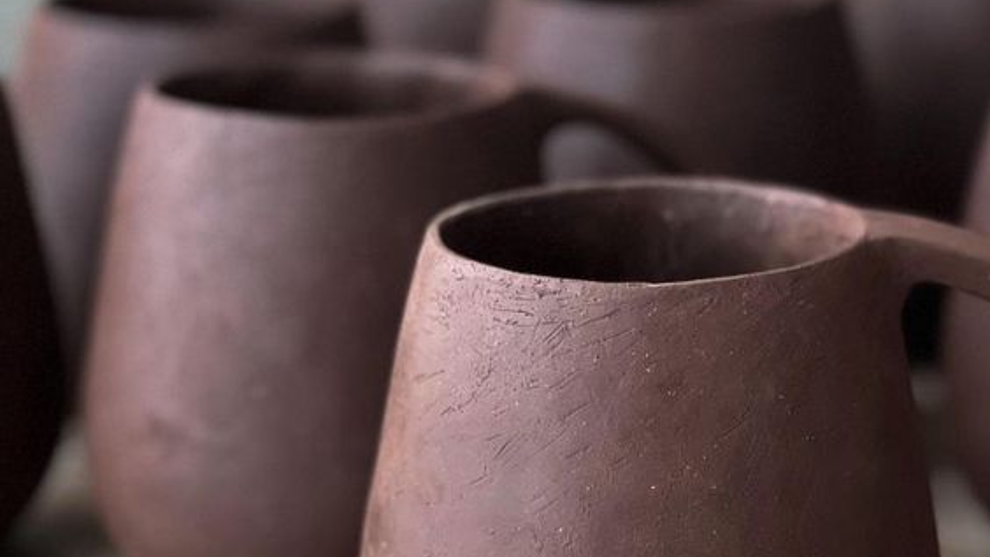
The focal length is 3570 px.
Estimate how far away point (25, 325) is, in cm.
67.4
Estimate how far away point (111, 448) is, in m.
0.646
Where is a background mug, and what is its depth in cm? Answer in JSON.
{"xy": [276, 311], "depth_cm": 62.3}
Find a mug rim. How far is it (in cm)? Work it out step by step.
Location: (653, 187)
Edges: (429, 229), (868, 222)
Size in the image = sqrt((868 - 429)^2 + (229 - 222)^2) = 439 px
Physical size ≈ 6.9 cm
Depth = focal length * physical size / size in the image = 3570 * 6.9 / 439 = 56.1 cm
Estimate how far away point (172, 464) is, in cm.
63.2
